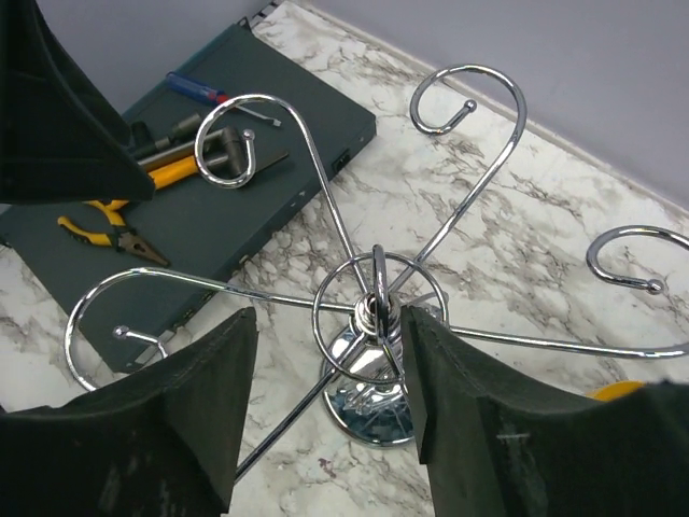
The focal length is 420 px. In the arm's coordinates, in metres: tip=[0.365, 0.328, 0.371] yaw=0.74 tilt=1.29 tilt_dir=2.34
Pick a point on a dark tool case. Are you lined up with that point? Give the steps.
Dark tool case: pixel (207, 226)
Where the gripper would land if lowered vertically: (370, 404)
Error right in the picture: about -0.193 m
Error up in the picture: about 0.207 m
Picture right, in the arm's axes = (cos(yaw), sin(yaw)) = (cos(0.74), sin(0.74)) = (0.738, 0.674)
Picture up, in the arm's axes = (-sin(yaw), cos(yaw)) = (-0.674, 0.738)
Move = error right * picture right + error up * picture up = -0.193 * (0.738, 0.674) + 0.207 * (-0.674, 0.738) = (-0.282, 0.023) m
Goal = tip + move = (0.365, 0.328) + (-0.282, 0.023) = (0.083, 0.351) m
Distance to move = sqrt((-0.282)^2 + 0.023^2) = 0.283 m
Lined up (within 0.02 m)? 0.283 >= 0.02, so no
